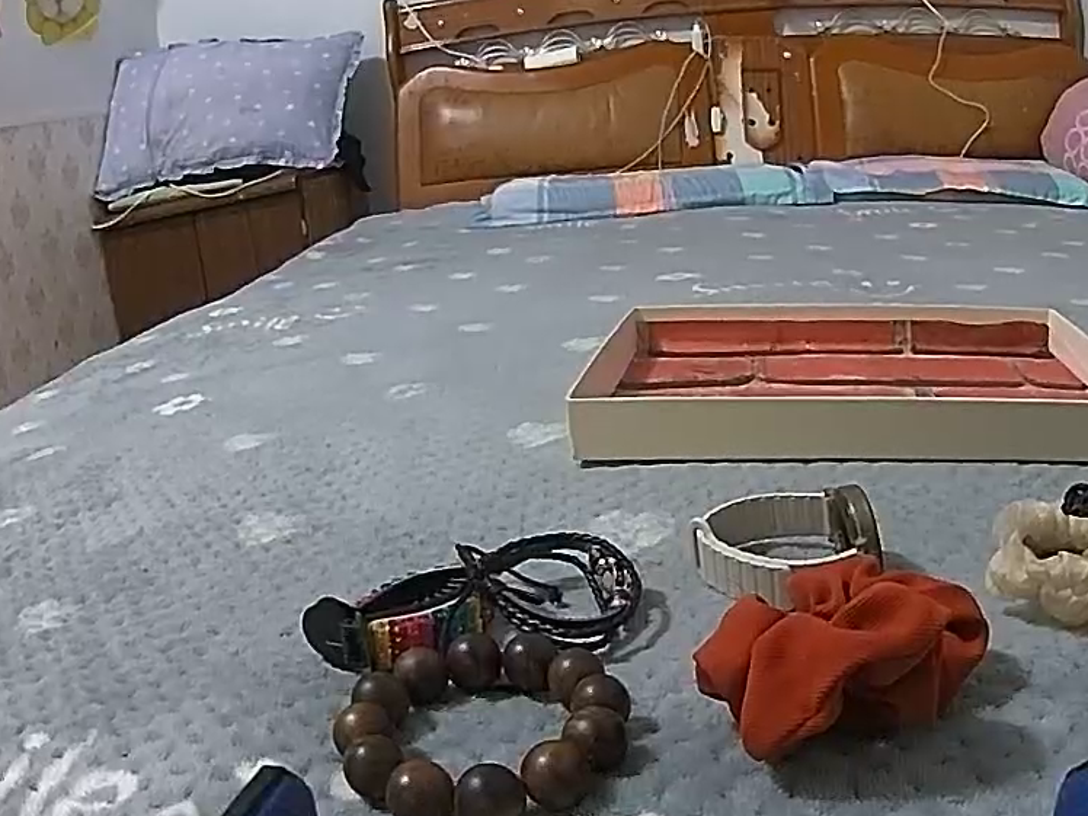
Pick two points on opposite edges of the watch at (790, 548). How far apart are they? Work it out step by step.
Real size: about 7.2 cm
Endpoints: (697, 564), (879, 533)
Apparent size = sqrt((879 - 697)^2 + (564 - 533)^2) = 185 px
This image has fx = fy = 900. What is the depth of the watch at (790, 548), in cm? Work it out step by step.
Depth = focal length * real size / apparent size = 900 * 7.2 / 185 = 35.0 cm
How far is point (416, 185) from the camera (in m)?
2.01
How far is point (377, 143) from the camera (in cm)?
205.8
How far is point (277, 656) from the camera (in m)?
0.32
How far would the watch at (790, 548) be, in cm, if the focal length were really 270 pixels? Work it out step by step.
Depth = focal length * real size / apparent size = 270 * 7.2 / 185 = 10.5 cm
